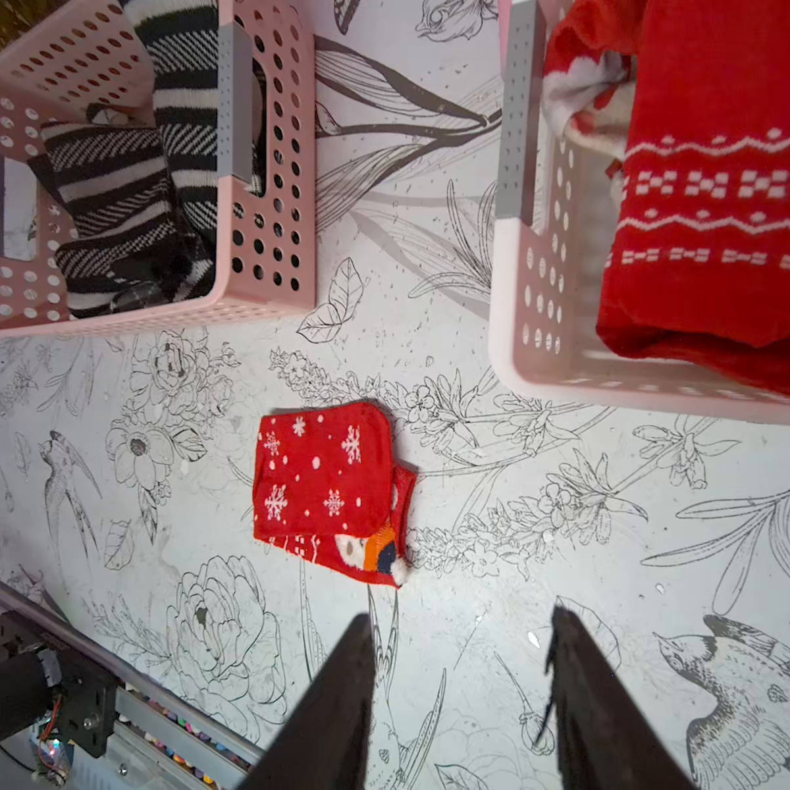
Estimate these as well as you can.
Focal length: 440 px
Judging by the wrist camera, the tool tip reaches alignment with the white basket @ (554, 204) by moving up.
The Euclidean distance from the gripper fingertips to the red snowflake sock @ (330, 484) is 8.6 in.
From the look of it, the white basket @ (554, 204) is 8.1 in from the camera.
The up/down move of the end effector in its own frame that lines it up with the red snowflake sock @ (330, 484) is 3.9 in down.
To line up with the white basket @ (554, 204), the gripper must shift right.
